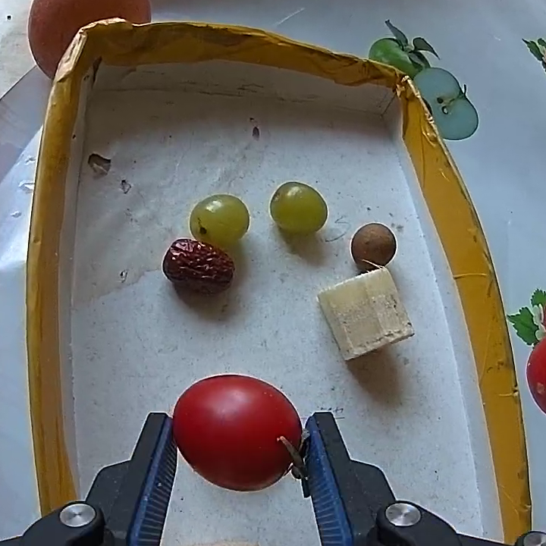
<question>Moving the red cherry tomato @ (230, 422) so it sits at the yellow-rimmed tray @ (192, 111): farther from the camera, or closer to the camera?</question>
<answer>farther</answer>
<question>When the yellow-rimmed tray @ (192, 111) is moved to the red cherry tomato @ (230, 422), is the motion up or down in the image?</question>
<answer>down</answer>
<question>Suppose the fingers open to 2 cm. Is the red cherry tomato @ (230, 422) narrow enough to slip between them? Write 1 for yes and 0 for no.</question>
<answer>0</answer>
